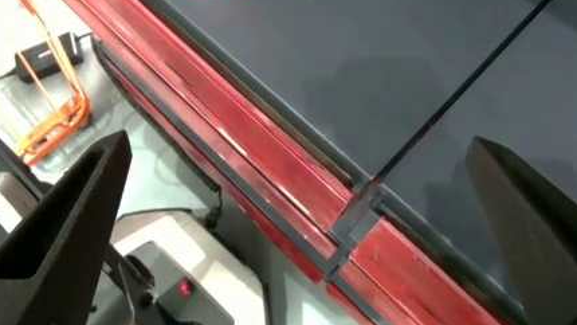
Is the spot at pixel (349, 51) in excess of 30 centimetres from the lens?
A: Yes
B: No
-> B
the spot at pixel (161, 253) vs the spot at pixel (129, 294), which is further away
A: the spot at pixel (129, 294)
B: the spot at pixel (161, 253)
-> B
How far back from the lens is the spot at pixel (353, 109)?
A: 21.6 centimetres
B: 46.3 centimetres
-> A
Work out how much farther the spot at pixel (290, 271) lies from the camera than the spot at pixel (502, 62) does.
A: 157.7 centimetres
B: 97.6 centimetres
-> B
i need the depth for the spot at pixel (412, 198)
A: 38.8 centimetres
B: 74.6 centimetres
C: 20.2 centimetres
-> C
